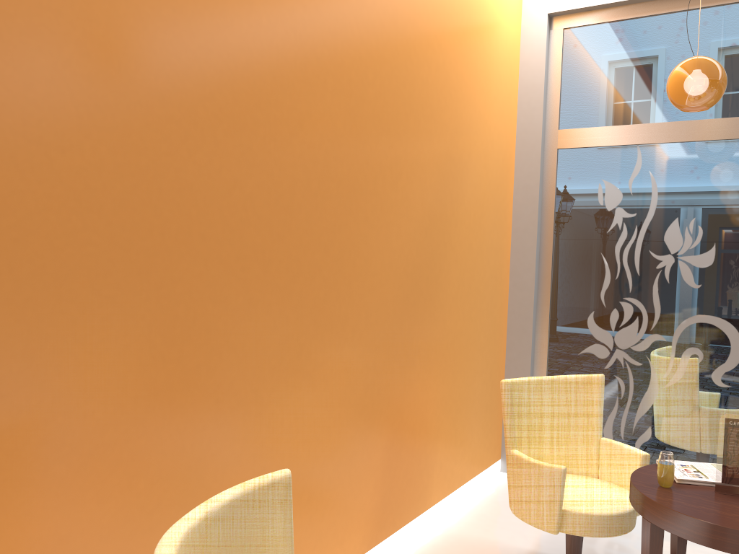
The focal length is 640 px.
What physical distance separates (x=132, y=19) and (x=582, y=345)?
3.85 meters

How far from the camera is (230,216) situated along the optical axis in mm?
2325

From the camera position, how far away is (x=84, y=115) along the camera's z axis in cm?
181

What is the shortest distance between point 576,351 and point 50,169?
3.96 meters

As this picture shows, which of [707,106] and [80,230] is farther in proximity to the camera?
[707,106]

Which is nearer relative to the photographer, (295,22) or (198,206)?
(198,206)

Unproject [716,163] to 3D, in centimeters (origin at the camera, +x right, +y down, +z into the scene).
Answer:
(232, -76, 428)

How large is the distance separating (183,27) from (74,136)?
1.87 feet

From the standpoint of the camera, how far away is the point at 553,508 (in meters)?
2.98

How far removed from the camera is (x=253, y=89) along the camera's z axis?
2.39 meters

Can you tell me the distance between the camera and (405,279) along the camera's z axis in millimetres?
3491

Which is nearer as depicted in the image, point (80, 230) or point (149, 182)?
point (80, 230)

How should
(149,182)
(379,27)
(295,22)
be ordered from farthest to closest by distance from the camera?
(379,27), (295,22), (149,182)

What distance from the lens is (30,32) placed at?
5.47 ft

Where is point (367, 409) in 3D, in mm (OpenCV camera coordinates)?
(-9, 666, 3217)

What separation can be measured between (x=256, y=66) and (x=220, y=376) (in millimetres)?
1158

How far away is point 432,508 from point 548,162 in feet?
8.70

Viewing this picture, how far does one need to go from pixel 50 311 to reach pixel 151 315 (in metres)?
0.35

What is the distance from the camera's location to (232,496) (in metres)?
1.60

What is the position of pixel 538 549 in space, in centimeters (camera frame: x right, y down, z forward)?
(96, 155, 363)

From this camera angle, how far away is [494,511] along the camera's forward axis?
417 cm

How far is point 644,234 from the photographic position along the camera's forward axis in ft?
14.8

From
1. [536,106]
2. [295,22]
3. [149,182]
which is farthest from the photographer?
[536,106]
